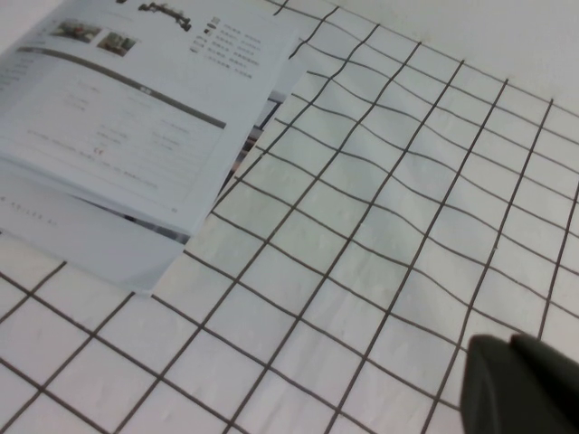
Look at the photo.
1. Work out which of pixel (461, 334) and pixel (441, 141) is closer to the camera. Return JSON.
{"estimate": "pixel (461, 334)"}
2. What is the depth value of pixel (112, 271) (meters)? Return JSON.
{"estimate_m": 0.357}
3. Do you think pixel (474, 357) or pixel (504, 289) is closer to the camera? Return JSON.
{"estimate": "pixel (474, 357)"}
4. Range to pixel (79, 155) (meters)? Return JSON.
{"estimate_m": 0.388}
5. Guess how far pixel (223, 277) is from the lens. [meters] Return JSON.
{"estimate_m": 0.370}
